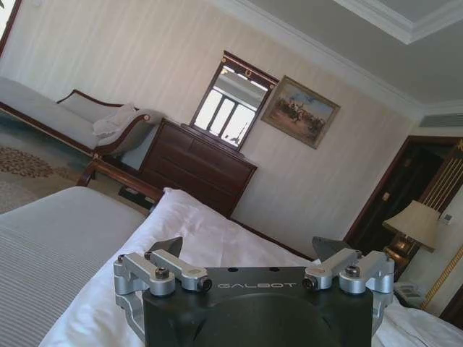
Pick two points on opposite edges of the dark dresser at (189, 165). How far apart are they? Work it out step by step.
Real size ≈ 113.2 cm
Endpoints: (149, 146), (243, 191)
Apparent size = √((243 - 149)² + (191 - 146)²) = 104 px
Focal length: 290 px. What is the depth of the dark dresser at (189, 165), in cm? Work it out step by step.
Depth = focal length · real size / apparent size = 290 · 113.2 / 104 = 315.7 cm
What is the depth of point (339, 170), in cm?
363.2
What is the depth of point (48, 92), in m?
3.40
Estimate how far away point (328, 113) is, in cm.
350.6
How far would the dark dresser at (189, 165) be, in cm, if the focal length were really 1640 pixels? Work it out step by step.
Depth = focal length · real size / apparent size = 1640 · 113.2 / 104 = 1785.1 cm
